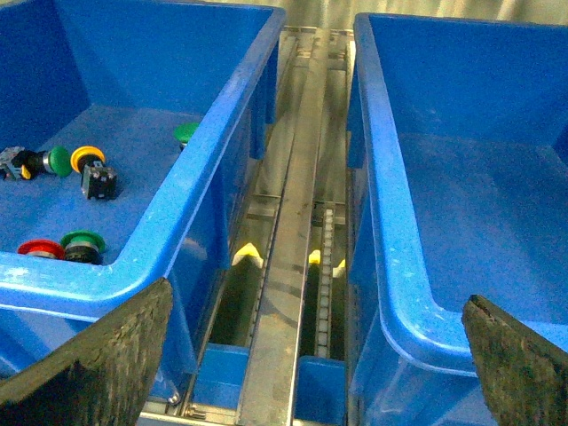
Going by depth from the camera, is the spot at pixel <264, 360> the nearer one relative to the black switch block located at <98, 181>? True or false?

True.

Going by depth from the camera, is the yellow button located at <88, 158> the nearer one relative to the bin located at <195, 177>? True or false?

False.

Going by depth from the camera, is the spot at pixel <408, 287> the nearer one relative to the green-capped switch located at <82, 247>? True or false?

True.

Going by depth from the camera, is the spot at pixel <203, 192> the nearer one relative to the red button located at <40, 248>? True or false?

True.

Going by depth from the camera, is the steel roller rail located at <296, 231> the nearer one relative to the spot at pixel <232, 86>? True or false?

False.

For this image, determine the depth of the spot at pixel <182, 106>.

About 0.581 metres.

